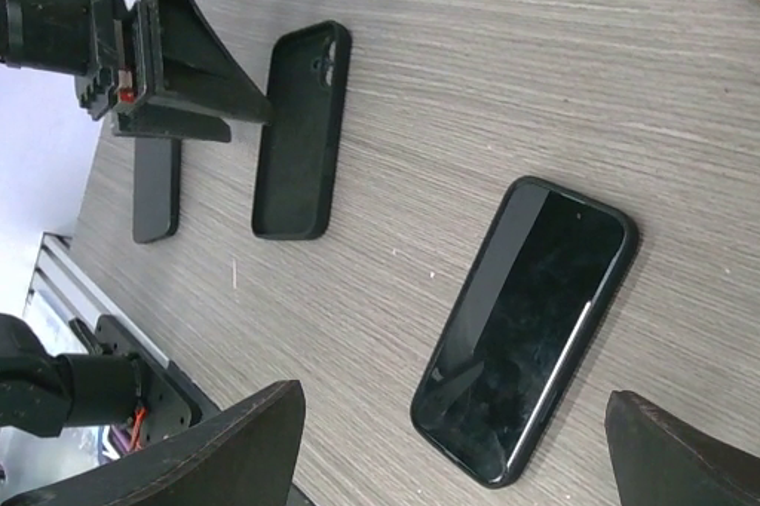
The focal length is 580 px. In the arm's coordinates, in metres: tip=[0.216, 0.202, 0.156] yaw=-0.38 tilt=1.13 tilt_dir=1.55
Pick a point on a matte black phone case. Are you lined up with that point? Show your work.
Matte black phone case: pixel (300, 140)
Spot straight below the gripper: (639, 407)
Offset right in the image ≈ -0.234 m
Offset up in the image ≈ 0.187 m
Image right, in the arm's axes = (cos(yaw), sin(yaw)) = (cos(-0.38), sin(-0.38)) = (0.929, -0.371)
Image up, in the arm's axes = (-sin(yaw), cos(yaw)) = (0.371, 0.929)
Move = offset right × image right + offset up × image up = -0.234 × (0.929, -0.371) + 0.187 × (0.371, 0.929) = (-0.148, 0.261) m
Target = tip + move = (0.216, 0.202) + (-0.148, 0.261) = (0.068, 0.463) m
Distance to move = √((-0.148)² + 0.261²) = 0.300 m
Lined up (within 0.02 m)? 0.300 ≥ 0.02, so no
